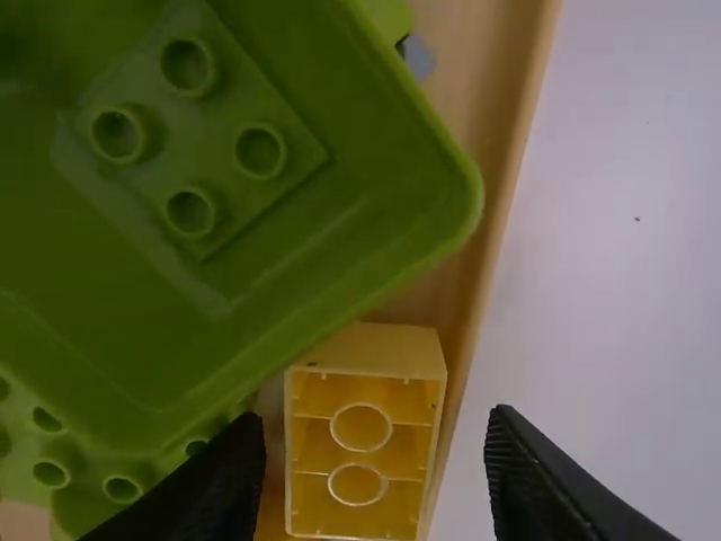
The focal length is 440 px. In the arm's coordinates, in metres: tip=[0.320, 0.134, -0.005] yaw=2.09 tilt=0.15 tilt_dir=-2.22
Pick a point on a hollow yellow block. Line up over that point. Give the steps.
Hollow yellow block: pixel (366, 353)
Spot straight below the gripper: (372, 434)
Error right in the picture ≈ -0.002 m
Error up in the picture ≈ 0.017 m
Picture right, in the arm's axes = (cos(yaw), sin(yaw)) = (cos(2.09), sin(2.09)) = (-0.496, 0.868)
Picture up, in the arm's axes = (-sin(yaw), cos(yaw)) = (-0.868, -0.496)
Move = error right × picture right + error up × picture up = -0.002 × (-0.496, 0.868) + 0.017 × (-0.868, -0.496) = (-0.014, -0.010) m
Target = tip + move = (0.320, 0.134) + (-0.014, -0.010) = (0.306, 0.124) m
Length of the move = √((-0.014)² + (-0.010)²) = 0.017 m
Lined up before moving (within 0.02 m)? 0.017 < 0.02, so yes
